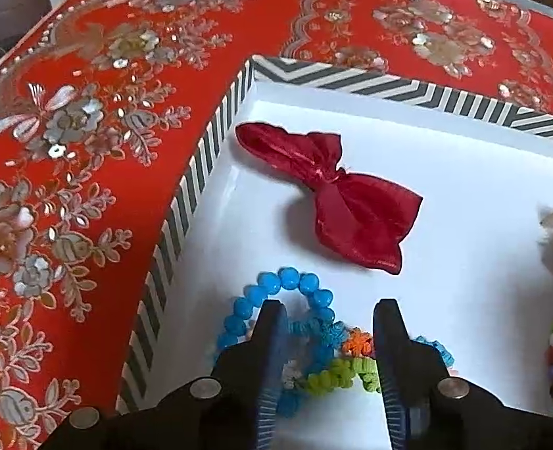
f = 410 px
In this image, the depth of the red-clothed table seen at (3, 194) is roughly 0.227 m.
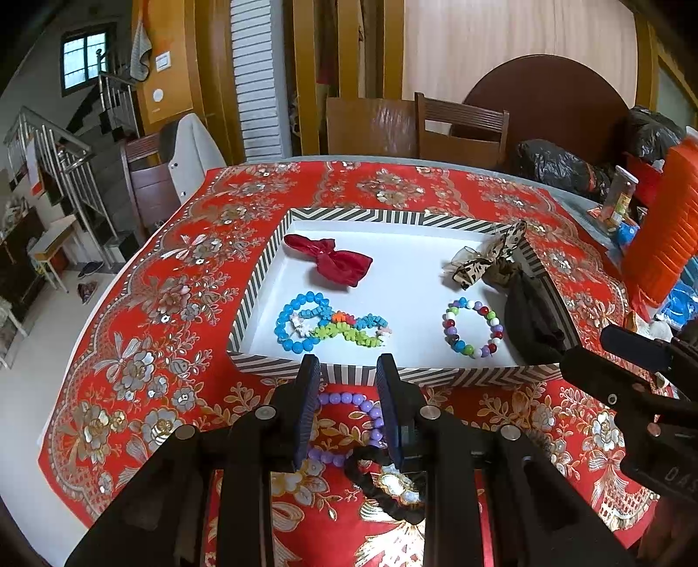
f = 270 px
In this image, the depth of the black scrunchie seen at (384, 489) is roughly 0.154 m.
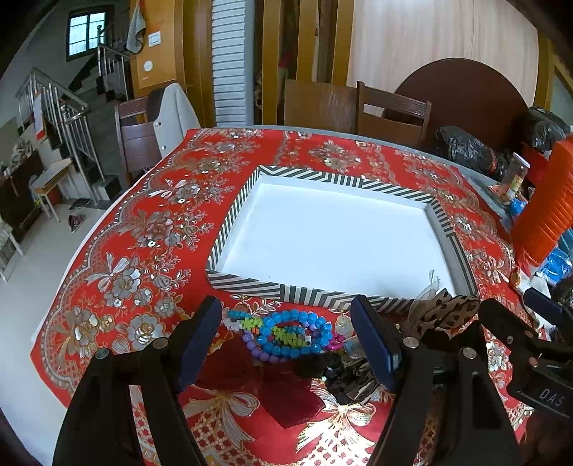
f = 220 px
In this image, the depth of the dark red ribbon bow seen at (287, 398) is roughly 0.137 m.
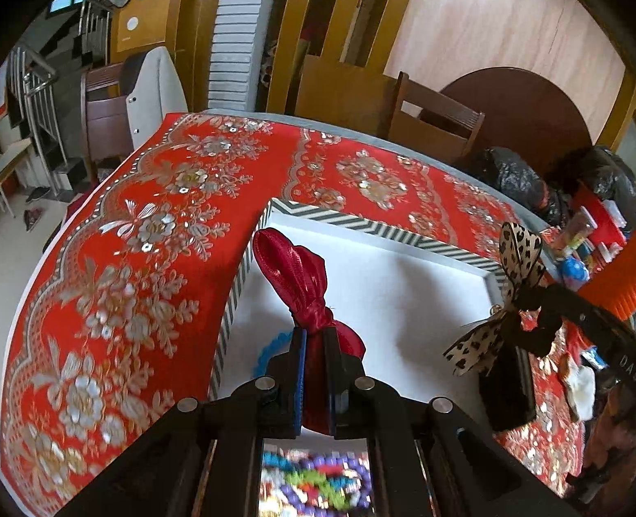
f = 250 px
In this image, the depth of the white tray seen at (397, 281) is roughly 0.274 m.
